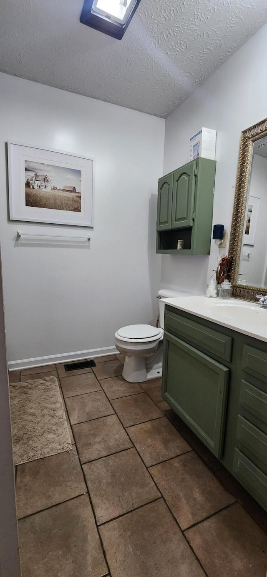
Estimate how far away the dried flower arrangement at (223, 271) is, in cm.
172.0
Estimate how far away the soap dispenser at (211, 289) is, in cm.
172.5
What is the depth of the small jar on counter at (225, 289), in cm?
167.0
